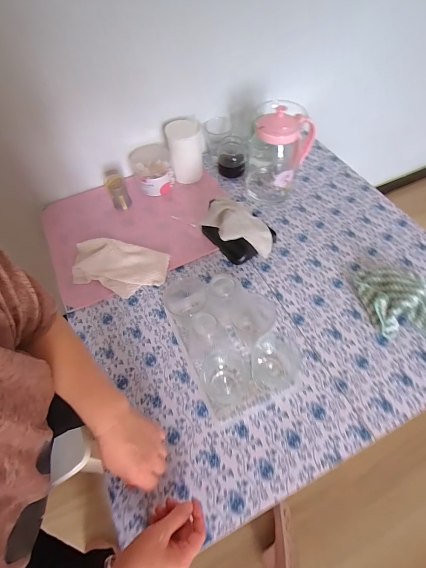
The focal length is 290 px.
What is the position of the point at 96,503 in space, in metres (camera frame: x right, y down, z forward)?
(-0.353, 0.668, 0.895)

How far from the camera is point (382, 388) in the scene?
1.614ft

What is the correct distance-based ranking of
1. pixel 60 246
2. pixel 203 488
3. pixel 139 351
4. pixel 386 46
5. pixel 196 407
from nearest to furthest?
pixel 203 488
pixel 196 407
pixel 139 351
pixel 60 246
pixel 386 46

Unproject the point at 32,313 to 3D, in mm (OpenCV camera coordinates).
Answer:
(-182, 30, 297)

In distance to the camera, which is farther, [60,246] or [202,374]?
[60,246]

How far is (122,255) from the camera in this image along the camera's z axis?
2.074 ft

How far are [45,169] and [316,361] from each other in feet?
2.16

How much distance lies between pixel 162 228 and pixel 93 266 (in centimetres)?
17.7

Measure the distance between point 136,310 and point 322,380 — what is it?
0.37 metres

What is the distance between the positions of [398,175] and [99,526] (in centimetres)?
183.7

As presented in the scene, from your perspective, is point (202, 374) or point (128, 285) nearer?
point (202, 374)

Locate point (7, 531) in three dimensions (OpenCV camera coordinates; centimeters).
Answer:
(-16.5, 19.9, 23.6)

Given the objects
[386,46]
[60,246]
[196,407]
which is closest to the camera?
[196,407]

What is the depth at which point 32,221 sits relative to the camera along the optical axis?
73.0cm

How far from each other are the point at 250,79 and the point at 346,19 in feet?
0.83

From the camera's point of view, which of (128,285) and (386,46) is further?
(386,46)

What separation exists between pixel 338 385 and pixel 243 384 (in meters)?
0.16

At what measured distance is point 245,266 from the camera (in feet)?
2.06

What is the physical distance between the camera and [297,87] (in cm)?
84.4

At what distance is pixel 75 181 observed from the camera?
68.8 centimetres

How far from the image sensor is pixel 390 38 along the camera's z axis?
840 millimetres

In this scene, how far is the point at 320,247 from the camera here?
65.1 centimetres

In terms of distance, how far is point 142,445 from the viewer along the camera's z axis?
1.190ft
